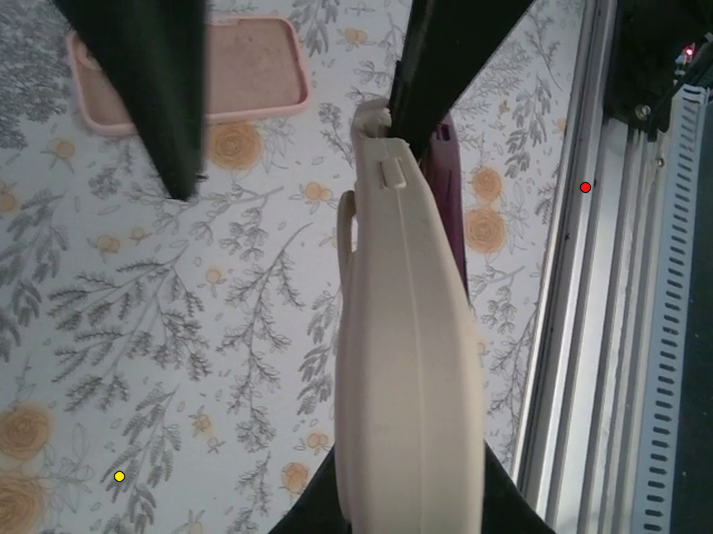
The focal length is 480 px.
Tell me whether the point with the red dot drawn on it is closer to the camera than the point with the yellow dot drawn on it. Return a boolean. False
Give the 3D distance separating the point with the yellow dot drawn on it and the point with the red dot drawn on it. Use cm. 41.7 cm.
